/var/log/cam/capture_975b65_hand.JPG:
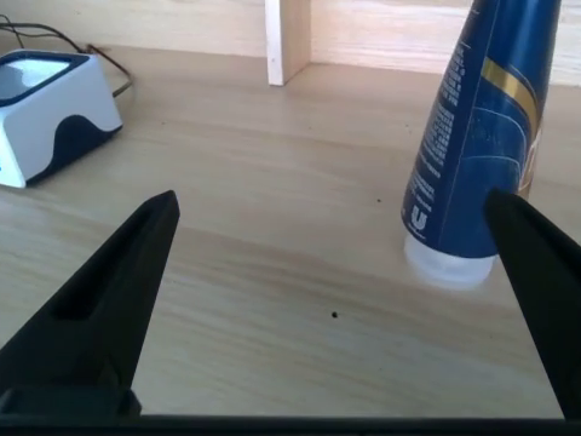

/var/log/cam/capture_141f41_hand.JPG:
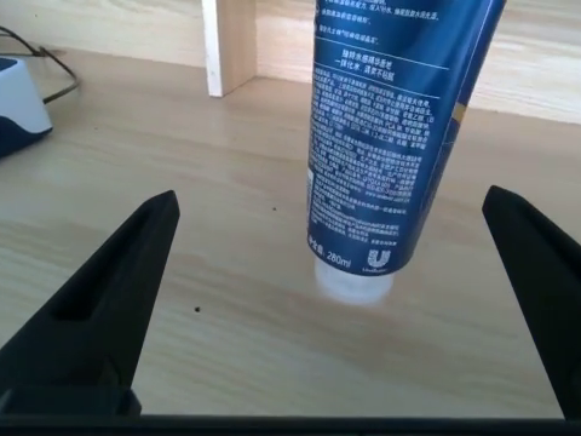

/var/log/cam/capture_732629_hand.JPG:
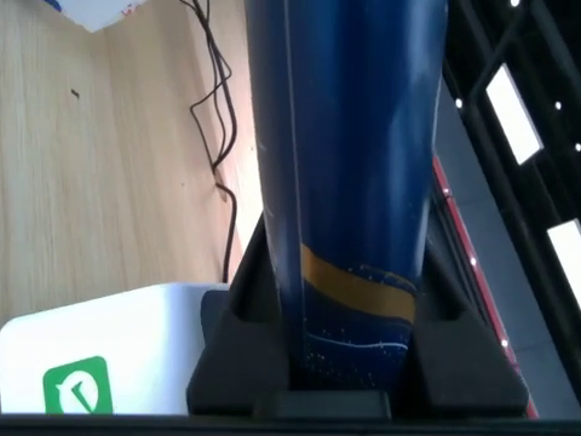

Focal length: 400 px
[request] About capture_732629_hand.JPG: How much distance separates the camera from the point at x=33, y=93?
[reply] 18.3 centimeters
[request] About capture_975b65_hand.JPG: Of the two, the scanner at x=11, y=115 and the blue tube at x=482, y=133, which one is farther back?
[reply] The scanner
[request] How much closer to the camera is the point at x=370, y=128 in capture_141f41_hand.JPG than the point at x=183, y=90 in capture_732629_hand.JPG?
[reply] 28.5 centimeters
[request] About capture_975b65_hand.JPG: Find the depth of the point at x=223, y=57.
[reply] 57.2 centimeters
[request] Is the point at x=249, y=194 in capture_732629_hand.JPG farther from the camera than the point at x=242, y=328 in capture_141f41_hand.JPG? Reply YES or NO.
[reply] YES
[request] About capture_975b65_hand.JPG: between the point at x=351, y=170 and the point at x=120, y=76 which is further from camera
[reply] The point at x=120, y=76
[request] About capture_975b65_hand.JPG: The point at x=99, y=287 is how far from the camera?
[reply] 8.5 centimeters
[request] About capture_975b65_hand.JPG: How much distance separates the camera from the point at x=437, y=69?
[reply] 48.8 centimeters
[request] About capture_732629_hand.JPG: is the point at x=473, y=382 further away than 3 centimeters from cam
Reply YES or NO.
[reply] YES
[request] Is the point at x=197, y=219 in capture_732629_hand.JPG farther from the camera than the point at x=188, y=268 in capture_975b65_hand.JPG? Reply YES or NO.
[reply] YES
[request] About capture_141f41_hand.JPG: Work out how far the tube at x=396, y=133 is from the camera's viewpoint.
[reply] 15.4 centimeters
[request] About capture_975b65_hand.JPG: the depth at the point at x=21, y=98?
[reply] 28.6 centimeters
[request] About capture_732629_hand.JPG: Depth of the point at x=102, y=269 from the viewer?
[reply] 19.6 centimeters
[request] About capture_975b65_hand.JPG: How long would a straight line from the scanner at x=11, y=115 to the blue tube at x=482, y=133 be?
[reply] 29.3 centimeters
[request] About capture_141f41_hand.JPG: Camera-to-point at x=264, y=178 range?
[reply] 33.6 centimeters
